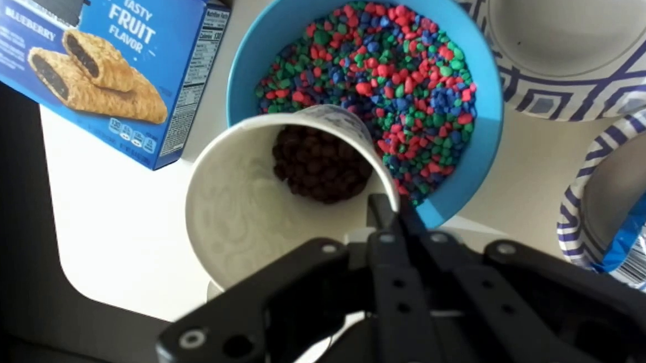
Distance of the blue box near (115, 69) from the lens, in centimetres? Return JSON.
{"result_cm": 31.7}
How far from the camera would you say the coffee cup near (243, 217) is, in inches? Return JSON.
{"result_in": 7.9}
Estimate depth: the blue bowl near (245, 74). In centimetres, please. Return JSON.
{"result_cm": 27.6}
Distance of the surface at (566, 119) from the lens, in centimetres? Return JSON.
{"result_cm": 25.7}
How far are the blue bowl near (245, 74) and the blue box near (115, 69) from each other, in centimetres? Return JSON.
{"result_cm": 11.9}
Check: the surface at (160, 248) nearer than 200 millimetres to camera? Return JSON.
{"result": false}
